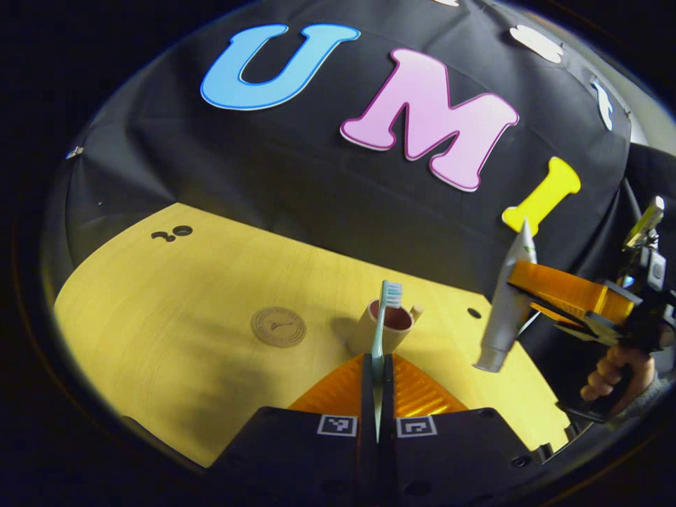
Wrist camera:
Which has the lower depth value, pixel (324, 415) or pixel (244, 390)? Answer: pixel (324, 415)
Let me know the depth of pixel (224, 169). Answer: 474 millimeters
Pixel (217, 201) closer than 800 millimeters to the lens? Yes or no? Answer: yes
